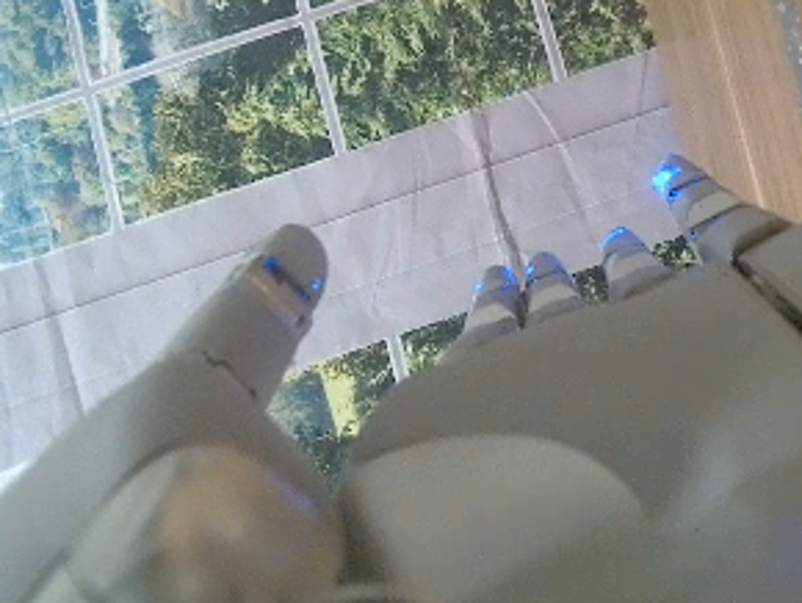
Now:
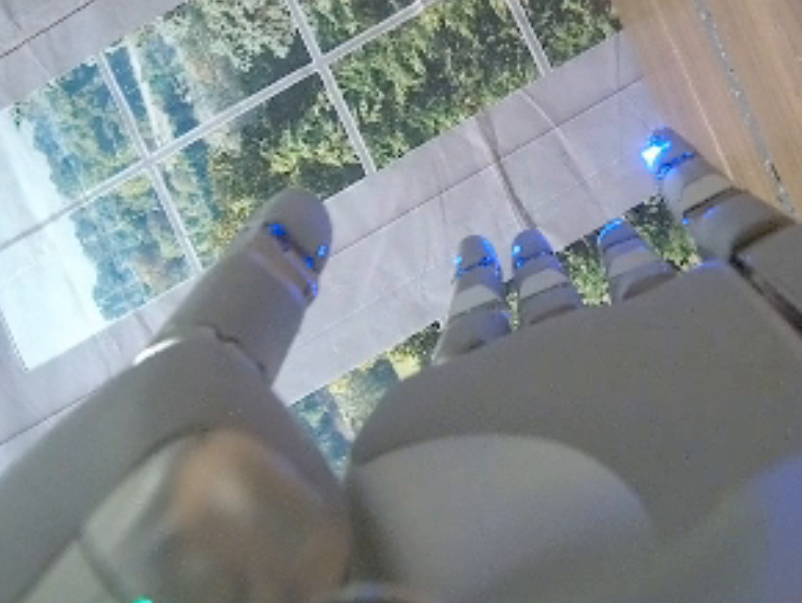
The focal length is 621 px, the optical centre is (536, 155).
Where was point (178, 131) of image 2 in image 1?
[129, 61]
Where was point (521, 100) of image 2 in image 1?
[525, 104]
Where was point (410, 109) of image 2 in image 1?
[398, 89]
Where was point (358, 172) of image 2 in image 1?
[325, 149]
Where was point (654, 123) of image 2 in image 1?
[669, 153]
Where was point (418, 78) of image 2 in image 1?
[414, 56]
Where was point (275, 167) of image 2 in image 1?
[231, 124]
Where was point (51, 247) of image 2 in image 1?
out of view
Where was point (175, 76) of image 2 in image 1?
out of view
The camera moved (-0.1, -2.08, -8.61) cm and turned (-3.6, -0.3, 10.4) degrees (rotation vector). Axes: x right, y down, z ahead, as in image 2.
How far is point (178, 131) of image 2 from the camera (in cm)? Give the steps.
Same point in image 1: (129, 61)
Lens distortion: small
Corrected for the turn = (129, 61) rotated by (3.6, 0.3, -10.4) degrees = (117, 97)
Parallax in x = 117 - 178 = -61 px
Pixels from centre = 117 - 536 = -419 px
Depth = (focal length * move right - pixels from centre * move ahead) / parallax = (621 * (-0.1) - (-419) * (-8.61)) / (-61) = (-62.1 - 3607.59) / (-61) = -3669.69 / (-61) = 60.2 cm
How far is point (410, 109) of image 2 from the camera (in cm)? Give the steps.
Same point in image 1: (398, 89)
Lens distortion: small
Corrected for the turn = (398, 89) rotated by (3.6, 0.3, -10.4) degrees = (387, 76)
Parallax in y = 76 - 109 = -33 px
Pixels from centre = 76 - 155 = -79 px
Depth = (focal length * move down - pixels from centre * move ahead) / parallax = (621 * (-2.08) - (-79) * (-8.61)) / (-33) = (-1291.68 - 680.19) / (-33) = -1971.87 / (-33) = 59.8 cm
